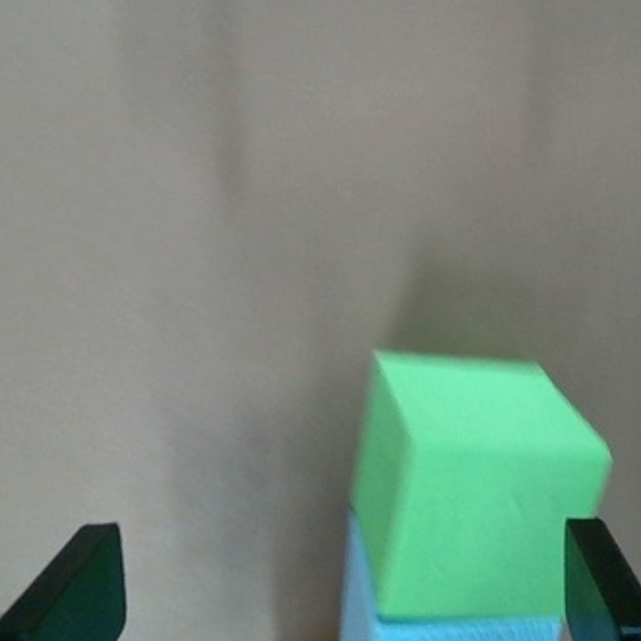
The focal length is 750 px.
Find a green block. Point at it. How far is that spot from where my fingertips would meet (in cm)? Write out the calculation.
Where the fingertips would meet: pixel (344, 533), depth ~ 16.4 cm
Green block: pixel (477, 465), depth ~ 20.5 cm
Ahead = object depth - fingertip depth = 20.5 - 16.4 = 4.1 cm
Right of the fingertips ~ 3.4 cm
Down from the fingertips ~ -0.4 cm
Distance = sqrt(ahead**2 + right**2 + down**2) = sqrt(4.1**2 + 3.4**2 + (-0.4)**2) = 5.3 cm
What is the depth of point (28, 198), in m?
0.23
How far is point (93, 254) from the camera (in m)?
0.23
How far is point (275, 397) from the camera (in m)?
0.26
